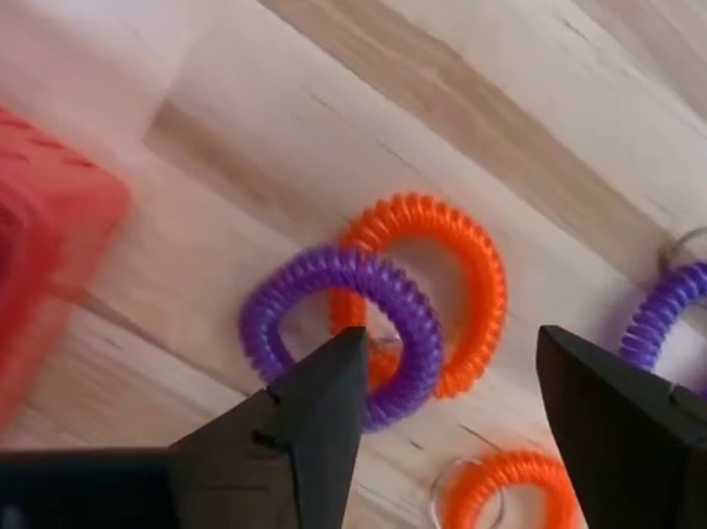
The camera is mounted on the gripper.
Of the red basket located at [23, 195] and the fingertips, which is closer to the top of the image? The red basket located at [23, 195] is closer to the top edge than the fingertips.
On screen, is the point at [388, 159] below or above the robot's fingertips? In the image, the point at [388, 159] is above the robot's fingertips.
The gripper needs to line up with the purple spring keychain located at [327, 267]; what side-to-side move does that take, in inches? Should be 1.2 in left.
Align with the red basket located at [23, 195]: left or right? left
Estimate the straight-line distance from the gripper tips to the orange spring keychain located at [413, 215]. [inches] My estimate: 1.3 in.
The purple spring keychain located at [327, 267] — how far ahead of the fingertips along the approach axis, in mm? About 14 mm.
